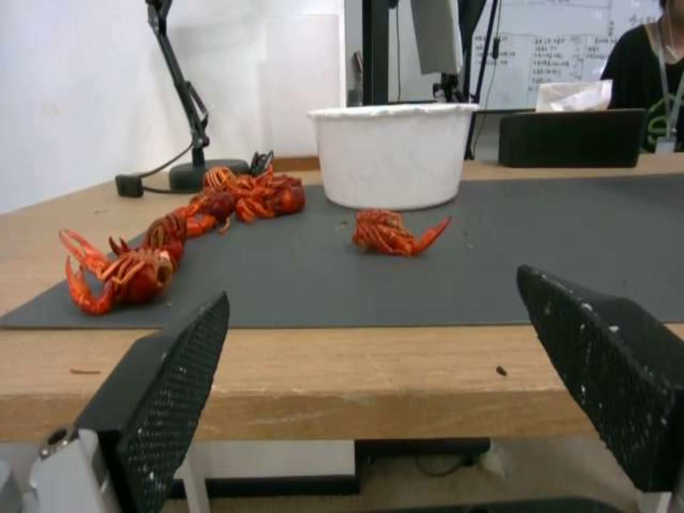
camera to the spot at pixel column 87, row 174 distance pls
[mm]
803
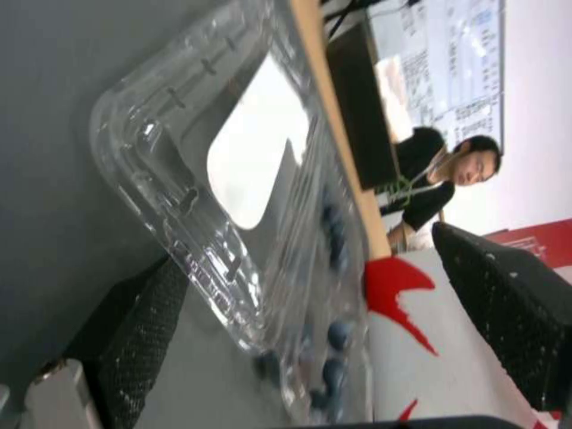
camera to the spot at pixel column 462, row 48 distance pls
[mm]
2119
